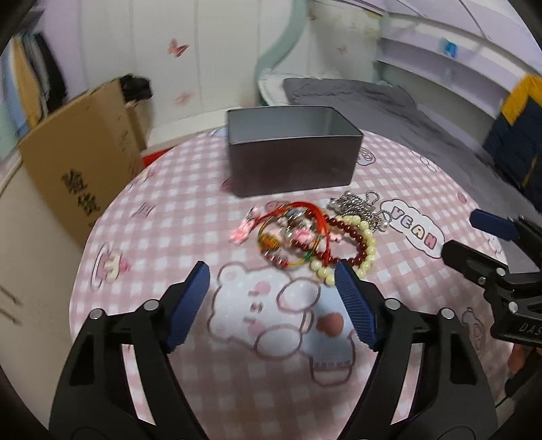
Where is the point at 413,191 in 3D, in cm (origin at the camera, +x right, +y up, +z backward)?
(19.2, 2.4, -23.8)

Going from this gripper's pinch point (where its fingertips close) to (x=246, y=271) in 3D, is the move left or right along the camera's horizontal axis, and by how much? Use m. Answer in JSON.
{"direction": "left", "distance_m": 0.021}

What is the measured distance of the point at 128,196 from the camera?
225 millimetres

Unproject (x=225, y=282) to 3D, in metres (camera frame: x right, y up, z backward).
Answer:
(-0.037, -0.059, -0.157)

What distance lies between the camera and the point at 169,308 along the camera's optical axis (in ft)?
0.224

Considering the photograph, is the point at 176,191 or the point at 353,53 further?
the point at 353,53

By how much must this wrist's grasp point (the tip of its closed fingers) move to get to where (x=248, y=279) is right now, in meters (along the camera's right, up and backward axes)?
(-0.018, -0.021, -0.028)

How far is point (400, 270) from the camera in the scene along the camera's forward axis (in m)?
0.160

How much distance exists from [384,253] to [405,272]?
0.093ft

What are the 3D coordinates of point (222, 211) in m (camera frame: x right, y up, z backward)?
(-0.051, -0.003, -0.210)

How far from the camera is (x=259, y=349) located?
0.120 metres

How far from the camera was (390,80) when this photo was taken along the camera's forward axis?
1427 mm

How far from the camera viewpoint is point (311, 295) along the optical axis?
149mm

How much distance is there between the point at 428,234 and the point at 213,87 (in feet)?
4.543

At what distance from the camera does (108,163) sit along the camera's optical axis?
1.822ft

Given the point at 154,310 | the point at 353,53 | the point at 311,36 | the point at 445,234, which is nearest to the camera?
the point at 154,310

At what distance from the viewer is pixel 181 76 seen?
1.011 metres

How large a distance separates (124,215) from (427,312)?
328 mm

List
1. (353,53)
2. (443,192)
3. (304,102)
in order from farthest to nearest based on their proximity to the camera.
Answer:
1. (353,53)
2. (304,102)
3. (443,192)

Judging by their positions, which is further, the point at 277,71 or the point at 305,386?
the point at 277,71

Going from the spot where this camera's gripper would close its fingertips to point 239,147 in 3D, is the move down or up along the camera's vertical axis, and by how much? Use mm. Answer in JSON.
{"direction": "up", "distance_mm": 90}

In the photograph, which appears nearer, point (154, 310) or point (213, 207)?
point (154, 310)

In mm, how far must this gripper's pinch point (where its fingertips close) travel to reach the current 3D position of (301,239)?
49

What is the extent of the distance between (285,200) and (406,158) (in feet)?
0.793

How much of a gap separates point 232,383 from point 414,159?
1.297ft

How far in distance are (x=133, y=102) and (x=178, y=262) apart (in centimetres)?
105.0

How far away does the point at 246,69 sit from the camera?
3.774 feet
